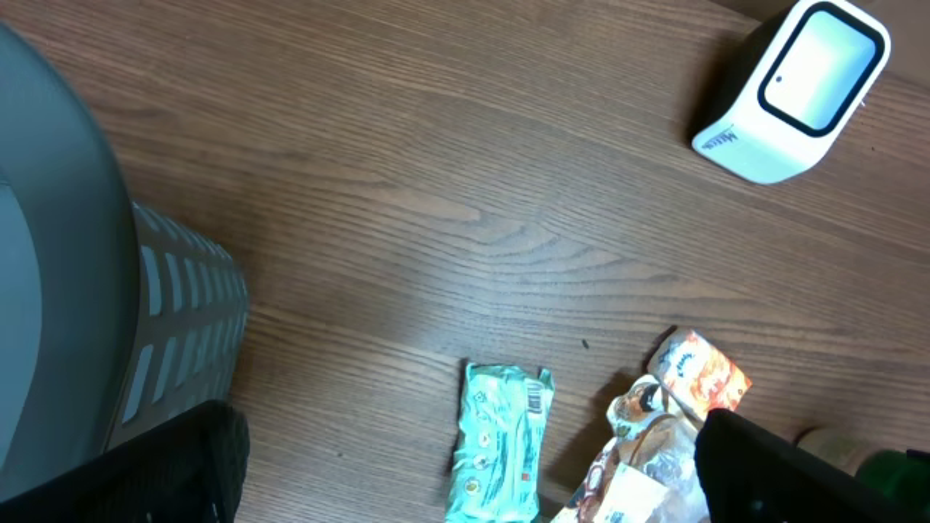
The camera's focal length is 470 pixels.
how far ahead along the gripper direction is the white barcode scanner
Answer:
Approx. 32.0cm.
Give the two-axis move, ignoring depth, that centers the gripper on the white barcode scanner.
Answer:
Jog 26.3cm to the right and 5.2cm up.
Relative to my fingertips, how far to the side is the pale green packet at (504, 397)?
Answer:
It's 3.0cm to the right.
